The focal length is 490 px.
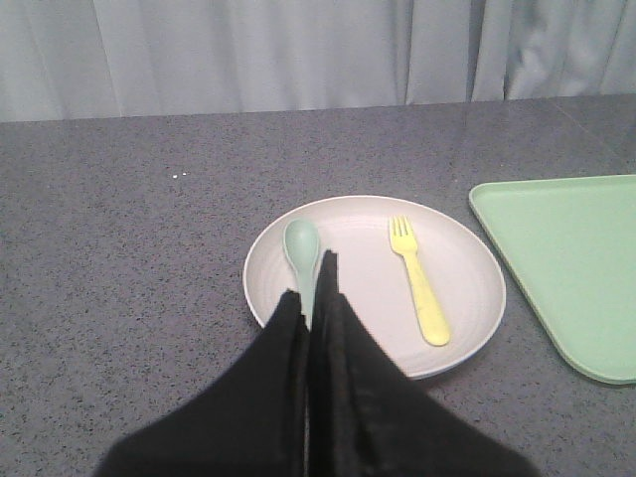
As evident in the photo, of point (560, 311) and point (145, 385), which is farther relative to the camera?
point (560, 311)

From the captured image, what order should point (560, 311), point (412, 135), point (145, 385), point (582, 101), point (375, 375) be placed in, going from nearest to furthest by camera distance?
point (375, 375)
point (145, 385)
point (560, 311)
point (412, 135)
point (582, 101)

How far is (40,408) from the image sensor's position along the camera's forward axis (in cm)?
35.3

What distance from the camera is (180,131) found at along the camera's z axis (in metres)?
0.703

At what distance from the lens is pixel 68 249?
0.495m

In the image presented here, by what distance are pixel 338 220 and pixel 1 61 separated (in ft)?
1.757

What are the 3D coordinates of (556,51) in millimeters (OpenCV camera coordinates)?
(365, -253, 754)

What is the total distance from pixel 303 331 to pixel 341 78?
0.675 meters

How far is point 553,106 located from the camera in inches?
29.93

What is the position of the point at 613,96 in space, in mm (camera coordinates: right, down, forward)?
(474, -192, 790)

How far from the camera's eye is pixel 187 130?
70.5 cm

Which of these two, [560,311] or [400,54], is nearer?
[560,311]

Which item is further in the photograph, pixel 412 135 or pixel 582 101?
pixel 582 101

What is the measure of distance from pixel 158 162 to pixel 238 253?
0.724 feet

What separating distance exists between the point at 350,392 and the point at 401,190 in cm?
51.2

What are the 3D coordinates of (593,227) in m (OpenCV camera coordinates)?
(0.286, 0.011, 0.512)

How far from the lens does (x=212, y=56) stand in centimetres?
70.4

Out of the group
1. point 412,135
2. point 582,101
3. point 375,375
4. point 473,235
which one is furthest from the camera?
point 582,101

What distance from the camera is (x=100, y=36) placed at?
67.0 centimetres

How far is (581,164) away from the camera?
24.37 inches

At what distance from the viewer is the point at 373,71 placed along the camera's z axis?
74.1 cm

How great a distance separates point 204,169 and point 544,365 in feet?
1.430

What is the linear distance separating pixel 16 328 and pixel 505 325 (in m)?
0.412
